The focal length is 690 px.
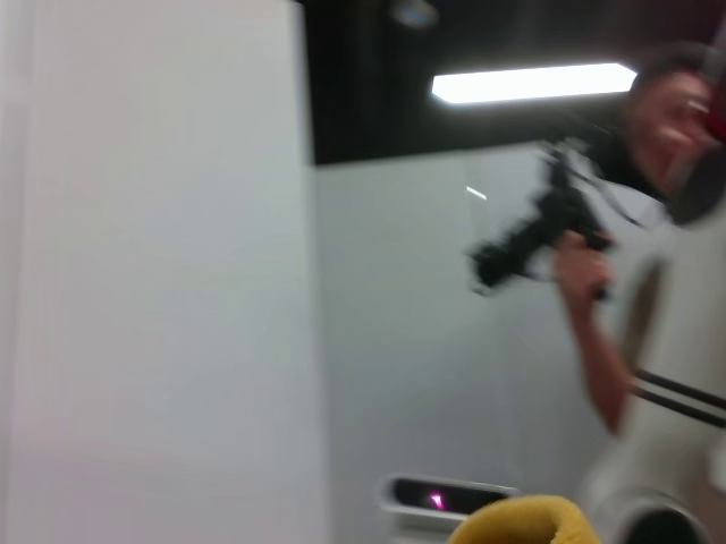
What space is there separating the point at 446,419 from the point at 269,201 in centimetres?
68.0

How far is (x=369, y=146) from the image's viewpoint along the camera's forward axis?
444.6 centimetres

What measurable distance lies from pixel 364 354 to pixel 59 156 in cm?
78.3

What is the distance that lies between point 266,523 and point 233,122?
565mm

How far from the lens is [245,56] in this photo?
1.06 metres

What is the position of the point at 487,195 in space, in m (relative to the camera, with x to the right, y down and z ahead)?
(0.303, -0.184, 1.592)

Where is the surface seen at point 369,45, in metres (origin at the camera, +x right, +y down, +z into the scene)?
(0.075, -1.264, 3.817)

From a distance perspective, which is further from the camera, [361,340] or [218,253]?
[361,340]

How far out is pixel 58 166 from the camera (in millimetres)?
944

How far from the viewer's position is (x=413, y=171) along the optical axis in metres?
1.64

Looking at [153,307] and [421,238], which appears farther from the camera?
[421,238]

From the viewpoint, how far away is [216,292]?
0.95 m

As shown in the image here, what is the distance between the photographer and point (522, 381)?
144.9 centimetres

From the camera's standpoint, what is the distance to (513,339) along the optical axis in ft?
4.85

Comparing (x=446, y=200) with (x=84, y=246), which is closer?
(x=84, y=246)

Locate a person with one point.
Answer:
[692, 283]

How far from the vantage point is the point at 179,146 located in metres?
1.00

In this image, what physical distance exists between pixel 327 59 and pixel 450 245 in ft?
8.93
